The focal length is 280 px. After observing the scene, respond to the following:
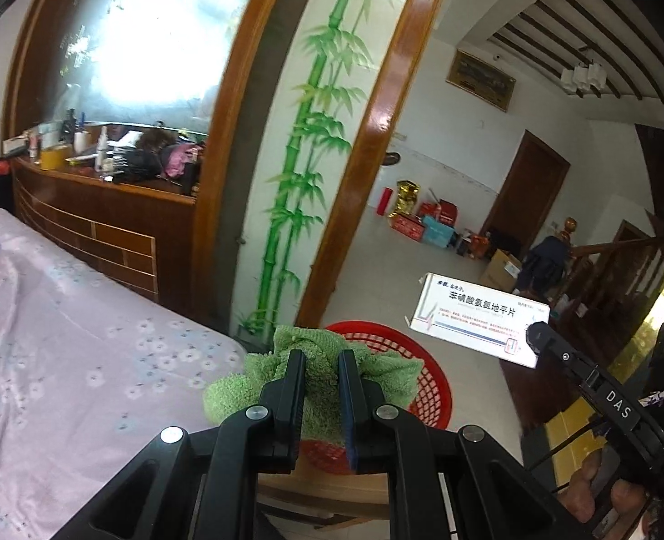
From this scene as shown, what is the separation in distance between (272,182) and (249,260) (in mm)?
217

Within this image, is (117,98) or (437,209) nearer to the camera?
(117,98)

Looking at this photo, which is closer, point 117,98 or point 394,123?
point 394,123

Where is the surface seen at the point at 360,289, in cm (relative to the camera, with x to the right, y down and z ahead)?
(21.7, 14.7, 210.6)

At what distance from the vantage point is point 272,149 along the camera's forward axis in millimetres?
557

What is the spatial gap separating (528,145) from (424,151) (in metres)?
1.672

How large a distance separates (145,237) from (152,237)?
0.86 inches

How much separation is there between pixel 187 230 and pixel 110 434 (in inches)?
16.86

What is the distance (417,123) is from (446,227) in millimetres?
1496

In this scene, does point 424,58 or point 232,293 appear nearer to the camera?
point 232,293

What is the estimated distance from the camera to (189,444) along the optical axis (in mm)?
61

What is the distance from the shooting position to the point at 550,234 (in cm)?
351.2

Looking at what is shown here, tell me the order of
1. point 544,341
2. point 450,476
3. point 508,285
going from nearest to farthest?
point 450,476
point 544,341
point 508,285

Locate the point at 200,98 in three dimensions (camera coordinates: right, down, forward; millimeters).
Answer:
(-302, -408, 515)

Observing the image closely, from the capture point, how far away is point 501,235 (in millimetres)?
3737

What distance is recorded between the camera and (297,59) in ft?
1.488

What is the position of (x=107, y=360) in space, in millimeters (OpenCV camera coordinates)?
(-274, 106, 246)

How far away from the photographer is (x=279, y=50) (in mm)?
426

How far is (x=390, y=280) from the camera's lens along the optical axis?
238.3cm

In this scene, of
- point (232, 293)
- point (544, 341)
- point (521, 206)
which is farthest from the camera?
point (521, 206)

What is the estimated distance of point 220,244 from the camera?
568 millimetres

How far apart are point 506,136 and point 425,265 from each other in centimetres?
244.1

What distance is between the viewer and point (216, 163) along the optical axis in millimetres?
446
